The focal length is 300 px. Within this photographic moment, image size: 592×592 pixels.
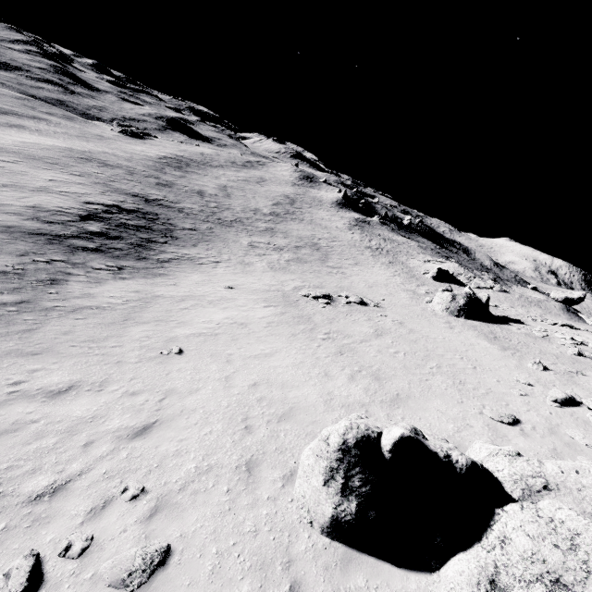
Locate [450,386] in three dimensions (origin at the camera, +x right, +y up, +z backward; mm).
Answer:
(6854, -3990, -13094)

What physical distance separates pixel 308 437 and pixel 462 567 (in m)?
4.53

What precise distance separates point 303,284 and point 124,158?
5744cm

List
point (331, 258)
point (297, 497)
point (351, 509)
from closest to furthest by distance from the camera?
point (351, 509) < point (297, 497) < point (331, 258)

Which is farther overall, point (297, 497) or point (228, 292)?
point (228, 292)

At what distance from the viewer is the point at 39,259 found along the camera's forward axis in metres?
18.0

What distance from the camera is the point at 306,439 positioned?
889cm

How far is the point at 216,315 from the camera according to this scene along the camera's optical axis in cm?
1784

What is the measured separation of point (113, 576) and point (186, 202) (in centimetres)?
5150

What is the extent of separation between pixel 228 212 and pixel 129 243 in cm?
3035

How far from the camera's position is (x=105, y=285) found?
18141mm

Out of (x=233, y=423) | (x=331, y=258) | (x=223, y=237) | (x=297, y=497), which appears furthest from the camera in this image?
(x=331, y=258)

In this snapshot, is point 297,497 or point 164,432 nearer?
point 297,497

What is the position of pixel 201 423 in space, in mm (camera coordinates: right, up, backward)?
(-2900, -3891, -9055)

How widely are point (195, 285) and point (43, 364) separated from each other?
12939 millimetres

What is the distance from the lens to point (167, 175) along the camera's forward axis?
6400cm

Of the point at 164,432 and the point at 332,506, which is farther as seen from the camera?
the point at 164,432

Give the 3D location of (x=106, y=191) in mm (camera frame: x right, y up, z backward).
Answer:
(-23545, 12953, -36844)

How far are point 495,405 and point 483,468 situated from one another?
7050 mm

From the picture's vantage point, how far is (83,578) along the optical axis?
202 inches

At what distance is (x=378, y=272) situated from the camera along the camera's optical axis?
45.9m

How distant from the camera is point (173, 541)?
5.84 meters

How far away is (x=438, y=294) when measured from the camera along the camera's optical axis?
27656 mm
